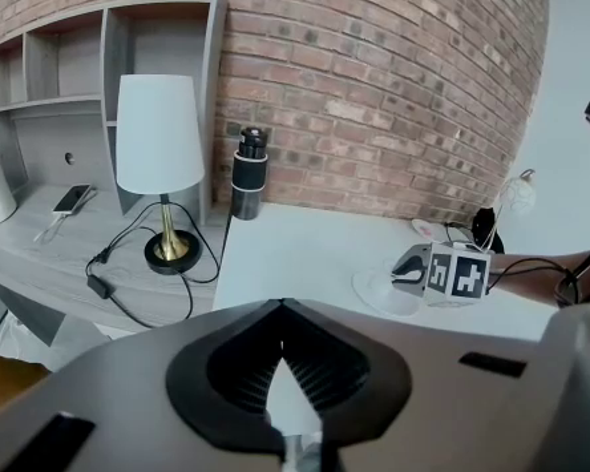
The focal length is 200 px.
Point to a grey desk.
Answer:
[29, 254]

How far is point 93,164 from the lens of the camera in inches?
18.06

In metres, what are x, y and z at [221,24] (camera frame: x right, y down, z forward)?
(-0.163, -0.478, 0.288)

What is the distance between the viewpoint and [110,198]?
1.664ft

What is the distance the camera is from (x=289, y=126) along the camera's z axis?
1.713 feet

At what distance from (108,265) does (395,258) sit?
2.487 feet

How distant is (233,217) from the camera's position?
56.6cm

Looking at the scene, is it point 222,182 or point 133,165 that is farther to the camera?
point 222,182

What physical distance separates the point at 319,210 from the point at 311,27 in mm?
568

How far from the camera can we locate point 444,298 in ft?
0.772

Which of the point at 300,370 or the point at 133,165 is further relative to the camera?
the point at 133,165

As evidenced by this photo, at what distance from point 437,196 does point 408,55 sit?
0.576 meters

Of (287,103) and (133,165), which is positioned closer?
(133,165)

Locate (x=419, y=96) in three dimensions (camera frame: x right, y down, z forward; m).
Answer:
(0.410, -0.428, 0.496)

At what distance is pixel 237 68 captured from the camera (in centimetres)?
39.7

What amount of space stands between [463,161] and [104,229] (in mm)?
1283

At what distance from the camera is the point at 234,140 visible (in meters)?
0.524

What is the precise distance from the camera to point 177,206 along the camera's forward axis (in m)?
0.569
